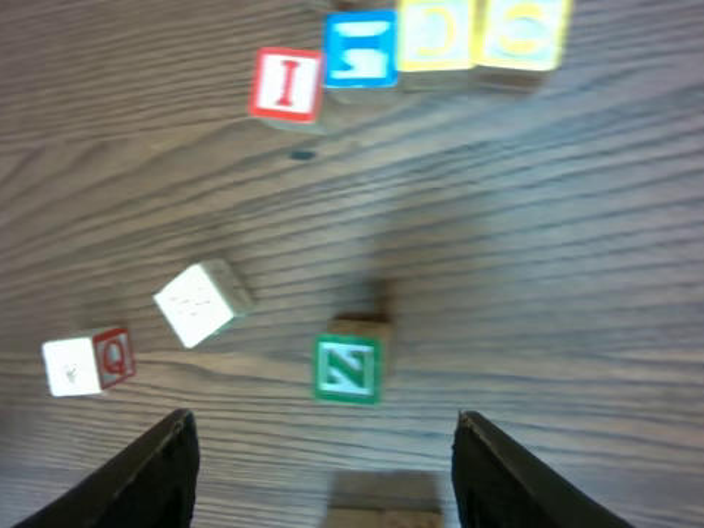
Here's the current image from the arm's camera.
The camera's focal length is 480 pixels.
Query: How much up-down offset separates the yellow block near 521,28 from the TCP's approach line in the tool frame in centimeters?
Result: up: 7.7 centimeters
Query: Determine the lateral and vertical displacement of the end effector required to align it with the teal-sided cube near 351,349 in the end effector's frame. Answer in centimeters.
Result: right: 1.2 centimeters and down: 4.8 centimeters
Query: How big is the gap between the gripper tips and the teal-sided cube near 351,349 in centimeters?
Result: 11.0 centimeters
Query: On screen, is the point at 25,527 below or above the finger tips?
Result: below
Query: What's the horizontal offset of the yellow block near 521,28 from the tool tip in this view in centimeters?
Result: right: 7.3 centimeters
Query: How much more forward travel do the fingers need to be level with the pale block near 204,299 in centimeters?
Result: 12.1 centimeters
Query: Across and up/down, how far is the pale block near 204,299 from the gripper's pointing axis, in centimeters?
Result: left: 5.6 centimeters and down: 3.7 centimeters
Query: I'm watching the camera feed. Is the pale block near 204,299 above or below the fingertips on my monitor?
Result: above
